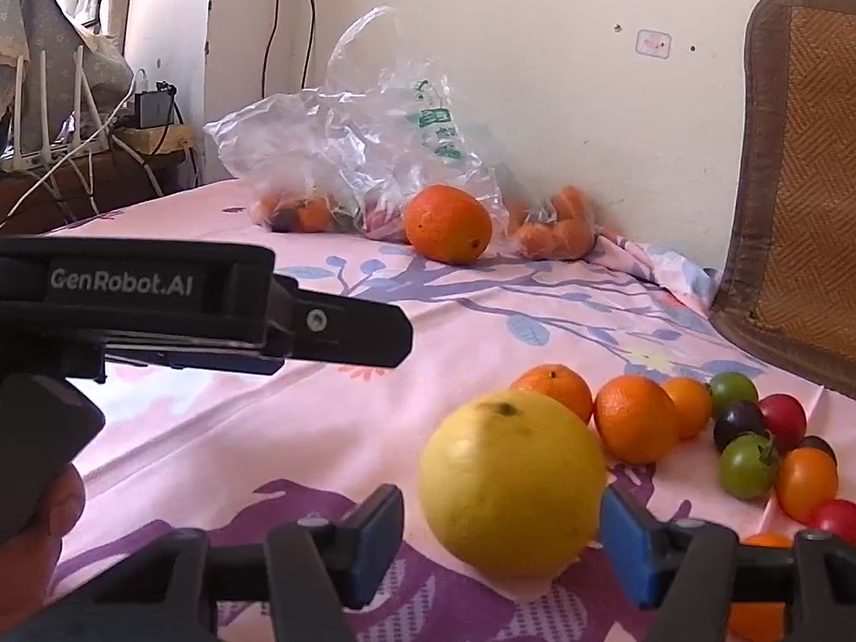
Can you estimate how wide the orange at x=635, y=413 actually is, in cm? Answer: 3.6
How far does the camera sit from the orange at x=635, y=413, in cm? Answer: 24.1
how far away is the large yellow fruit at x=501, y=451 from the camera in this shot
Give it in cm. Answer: 15.1
